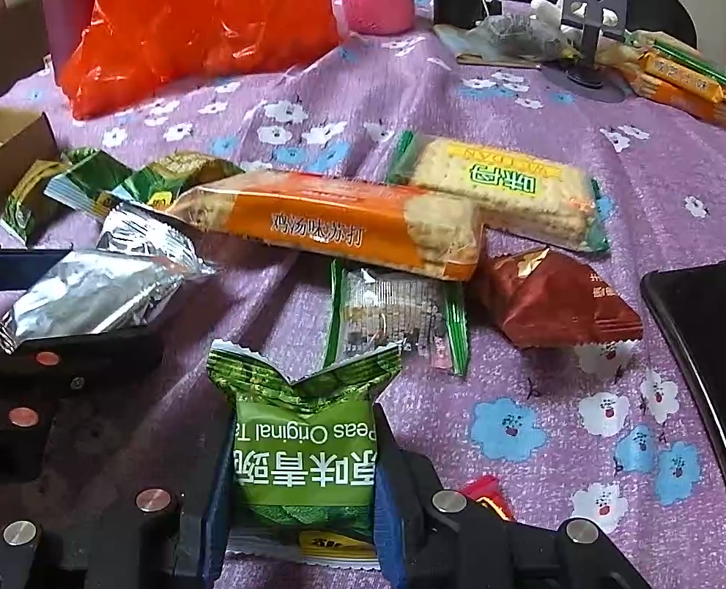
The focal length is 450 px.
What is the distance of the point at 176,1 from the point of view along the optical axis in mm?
284

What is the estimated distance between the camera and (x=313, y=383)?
4.08 inches

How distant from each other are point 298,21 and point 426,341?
301 millimetres

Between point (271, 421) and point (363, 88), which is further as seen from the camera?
point (363, 88)

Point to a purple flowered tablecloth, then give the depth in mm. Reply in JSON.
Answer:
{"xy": [559, 144], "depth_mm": 255}

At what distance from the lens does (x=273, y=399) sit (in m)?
0.10

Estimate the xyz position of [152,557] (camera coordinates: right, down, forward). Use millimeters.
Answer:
(-34, 46, 61)

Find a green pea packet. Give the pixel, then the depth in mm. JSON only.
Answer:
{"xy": [306, 451], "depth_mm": 94}

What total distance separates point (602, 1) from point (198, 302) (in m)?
0.40

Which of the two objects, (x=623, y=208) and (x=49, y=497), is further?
(x=623, y=208)

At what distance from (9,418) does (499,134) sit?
11.11 inches

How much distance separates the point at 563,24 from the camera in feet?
1.02

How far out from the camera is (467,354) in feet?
0.52

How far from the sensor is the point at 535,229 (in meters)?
0.19

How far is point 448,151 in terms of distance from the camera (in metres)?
0.22

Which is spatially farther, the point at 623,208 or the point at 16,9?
the point at 16,9

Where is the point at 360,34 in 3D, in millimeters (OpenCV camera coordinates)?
(6, -269, 411)

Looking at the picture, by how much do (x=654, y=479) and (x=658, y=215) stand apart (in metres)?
0.16

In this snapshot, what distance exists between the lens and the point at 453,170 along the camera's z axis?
206 mm
